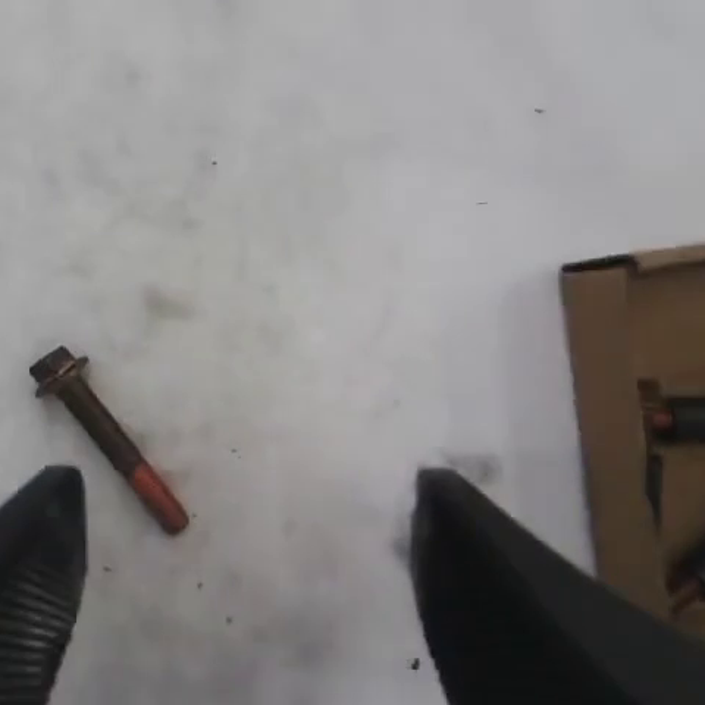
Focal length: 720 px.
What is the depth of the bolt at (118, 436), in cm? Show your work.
Physical size ≈ 7.1 cm
Opposite edges: (43, 356), (181, 503)
Size in the image = √((181 − 43)² + (503 − 356)²) = 202 px
Depth = focal length × physical size / size in the image = 720 × 7.1 / 202 = 25.3 cm
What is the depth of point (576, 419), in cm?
28.8
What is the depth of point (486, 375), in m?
0.281
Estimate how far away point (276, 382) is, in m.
0.264
